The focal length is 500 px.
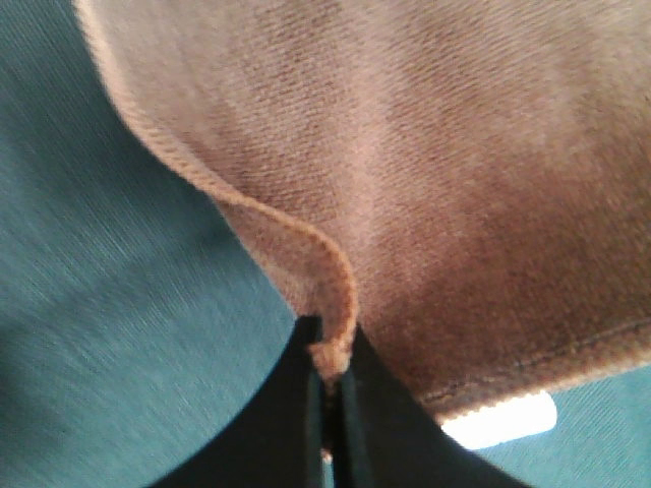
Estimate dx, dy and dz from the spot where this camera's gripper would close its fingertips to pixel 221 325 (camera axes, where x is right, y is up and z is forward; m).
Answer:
(-0.036, -0.005, 0.055)

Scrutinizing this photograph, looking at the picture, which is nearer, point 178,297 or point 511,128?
point 511,128

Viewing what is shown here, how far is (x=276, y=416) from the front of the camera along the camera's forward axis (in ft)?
0.251

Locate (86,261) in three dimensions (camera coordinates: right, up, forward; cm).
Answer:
(-7.5, -1.3, 16.0)

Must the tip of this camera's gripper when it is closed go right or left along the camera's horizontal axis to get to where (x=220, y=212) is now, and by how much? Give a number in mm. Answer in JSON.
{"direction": "left", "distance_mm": 32}

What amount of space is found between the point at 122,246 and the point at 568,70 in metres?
0.144

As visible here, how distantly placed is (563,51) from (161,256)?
13.6cm

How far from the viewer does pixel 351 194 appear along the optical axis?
0.472 feet

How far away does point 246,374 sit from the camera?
0.186m

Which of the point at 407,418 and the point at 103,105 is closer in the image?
the point at 407,418

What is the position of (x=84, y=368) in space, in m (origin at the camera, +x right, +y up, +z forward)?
(-0.083, -0.051, 0.176)

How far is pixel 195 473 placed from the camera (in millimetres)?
61

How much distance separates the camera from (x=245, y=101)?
0.137 metres

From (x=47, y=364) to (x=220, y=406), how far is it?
0.203 feet

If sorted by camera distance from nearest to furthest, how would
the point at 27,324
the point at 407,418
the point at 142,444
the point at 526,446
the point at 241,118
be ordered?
the point at 407,418, the point at 241,118, the point at 27,324, the point at 142,444, the point at 526,446

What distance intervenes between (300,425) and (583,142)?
0.401 ft

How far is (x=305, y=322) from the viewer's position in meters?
0.112

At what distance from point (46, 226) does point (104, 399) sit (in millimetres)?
70

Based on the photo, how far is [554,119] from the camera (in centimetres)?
14.9

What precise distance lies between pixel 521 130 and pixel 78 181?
0.429ft

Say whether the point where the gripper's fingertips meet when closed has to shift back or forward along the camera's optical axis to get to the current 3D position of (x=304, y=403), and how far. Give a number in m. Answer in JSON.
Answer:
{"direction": "back", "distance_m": 0.041}

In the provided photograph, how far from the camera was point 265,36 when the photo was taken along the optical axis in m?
0.135

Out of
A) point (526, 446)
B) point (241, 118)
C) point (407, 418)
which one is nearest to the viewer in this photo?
point (407, 418)

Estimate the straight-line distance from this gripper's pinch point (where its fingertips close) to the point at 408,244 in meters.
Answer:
0.045

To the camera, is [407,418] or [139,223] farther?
[139,223]

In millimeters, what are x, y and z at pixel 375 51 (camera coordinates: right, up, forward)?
(14, 47, 138)

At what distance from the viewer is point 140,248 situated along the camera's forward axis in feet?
0.524
